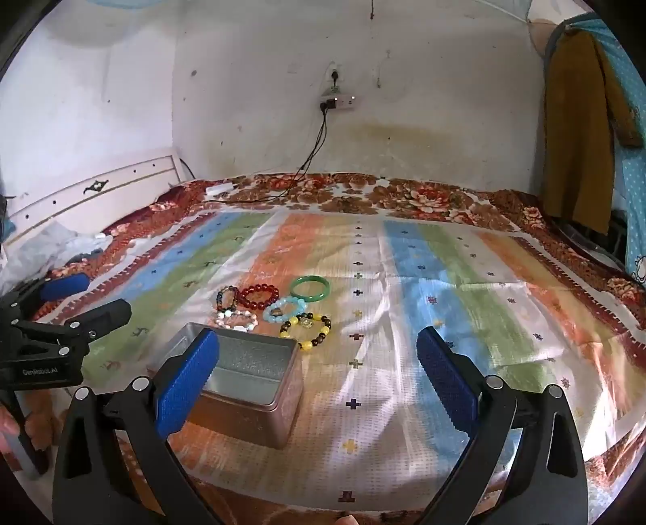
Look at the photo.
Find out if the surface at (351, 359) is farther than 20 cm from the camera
yes

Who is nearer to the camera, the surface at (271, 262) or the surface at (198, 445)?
the surface at (198, 445)

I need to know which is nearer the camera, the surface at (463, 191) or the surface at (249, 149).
the surface at (463, 191)

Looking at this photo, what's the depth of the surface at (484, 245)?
65.4 cm

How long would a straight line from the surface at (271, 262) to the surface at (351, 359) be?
31.2 cm

